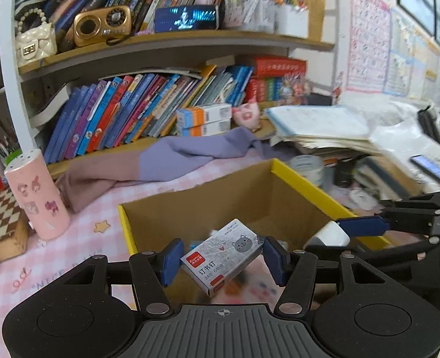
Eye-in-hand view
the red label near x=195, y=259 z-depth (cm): 13.7
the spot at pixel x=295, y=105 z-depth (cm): 62.1
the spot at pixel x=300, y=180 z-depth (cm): 30.1
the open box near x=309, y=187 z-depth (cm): 28.8
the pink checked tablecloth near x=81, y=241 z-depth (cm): 35.2
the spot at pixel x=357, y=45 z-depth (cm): 96.8
